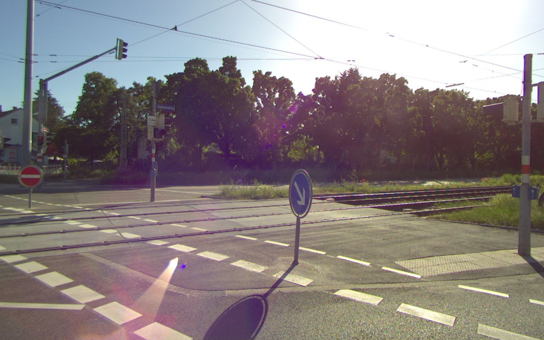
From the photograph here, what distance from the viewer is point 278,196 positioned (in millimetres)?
13486

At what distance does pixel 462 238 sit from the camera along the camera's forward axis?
6.81 meters

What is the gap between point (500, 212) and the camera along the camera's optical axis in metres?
8.65

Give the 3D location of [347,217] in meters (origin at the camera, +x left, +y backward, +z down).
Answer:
(-1.93, -8.85, 1.17)

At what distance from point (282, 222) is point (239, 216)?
3.89ft

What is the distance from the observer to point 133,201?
1101cm

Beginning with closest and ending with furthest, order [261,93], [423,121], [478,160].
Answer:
[261,93]
[423,121]
[478,160]

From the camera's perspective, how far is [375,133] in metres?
40.2

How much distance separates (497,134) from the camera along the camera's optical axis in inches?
2100

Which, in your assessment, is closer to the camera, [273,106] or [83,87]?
[273,106]

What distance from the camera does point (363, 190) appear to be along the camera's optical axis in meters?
16.4

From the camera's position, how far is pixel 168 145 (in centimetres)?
5292

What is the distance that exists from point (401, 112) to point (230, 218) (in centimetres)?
3533

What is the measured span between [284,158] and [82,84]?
43595 millimetres

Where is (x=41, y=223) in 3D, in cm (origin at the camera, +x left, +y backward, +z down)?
(517, -733, 115)

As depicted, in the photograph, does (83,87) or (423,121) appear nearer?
(423,121)

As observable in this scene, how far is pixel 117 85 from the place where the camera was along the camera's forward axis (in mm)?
57038

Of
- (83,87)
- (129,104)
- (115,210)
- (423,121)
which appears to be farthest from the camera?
(83,87)

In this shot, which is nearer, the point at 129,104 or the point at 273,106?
the point at 273,106

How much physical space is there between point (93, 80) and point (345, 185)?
63.1 meters

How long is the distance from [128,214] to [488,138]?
200 feet

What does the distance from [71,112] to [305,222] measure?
241 feet

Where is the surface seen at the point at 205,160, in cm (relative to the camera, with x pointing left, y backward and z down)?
(911, -4527, -122)
